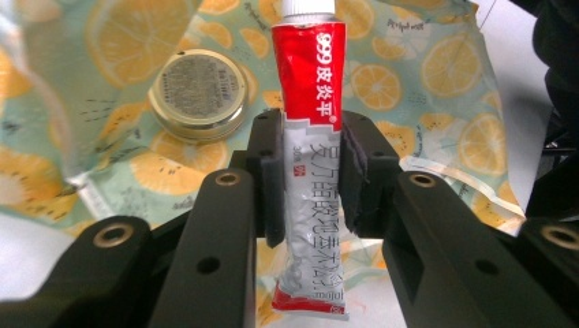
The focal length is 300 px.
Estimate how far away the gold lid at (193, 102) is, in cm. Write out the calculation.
Actual size ≈ 6.8 cm
Edges: (167, 129), (234, 63)
Size in pixels = sqrt((234 - 167)^2 + (129 - 63)^2) = 94 px
Depth = focal length * actual size / size in pixels = 300 * 6.8 / 94 = 21.7 cm
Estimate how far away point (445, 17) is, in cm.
23.8
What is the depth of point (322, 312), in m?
0.109
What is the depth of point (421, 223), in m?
0.065
